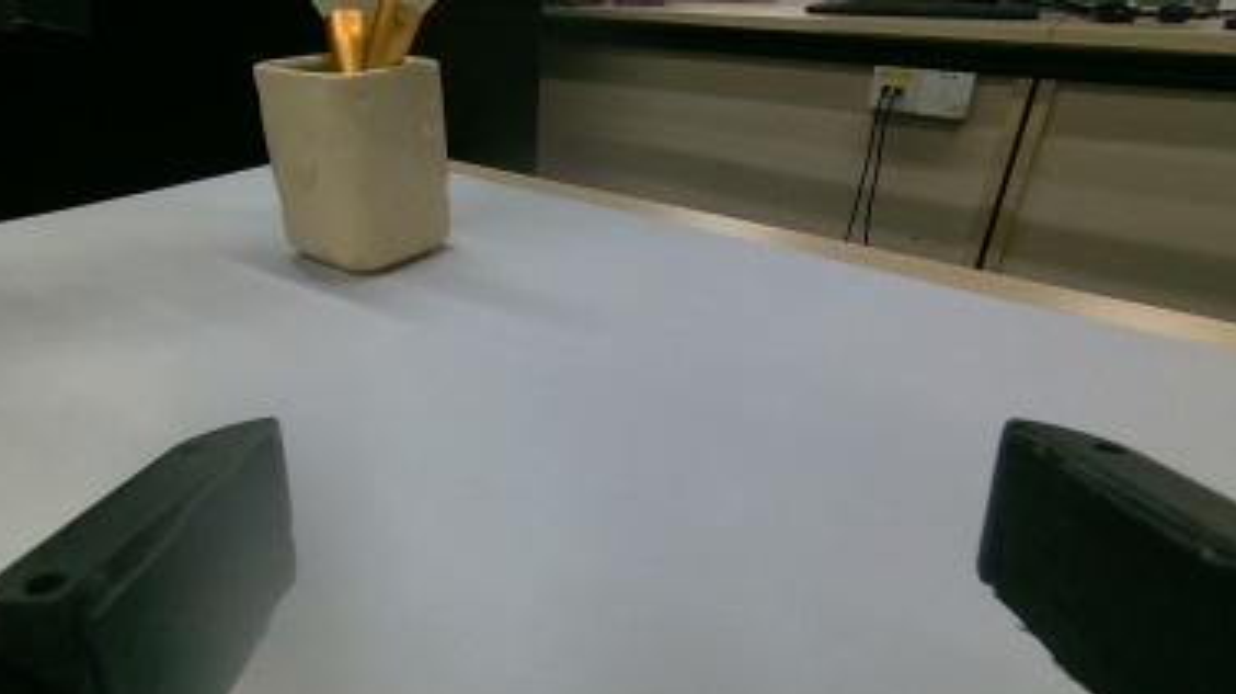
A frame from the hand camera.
Q1. How wide should I open the fingers to get around the cup?
Options: 0.10 m | 0.07 m
A1. 0.10 m

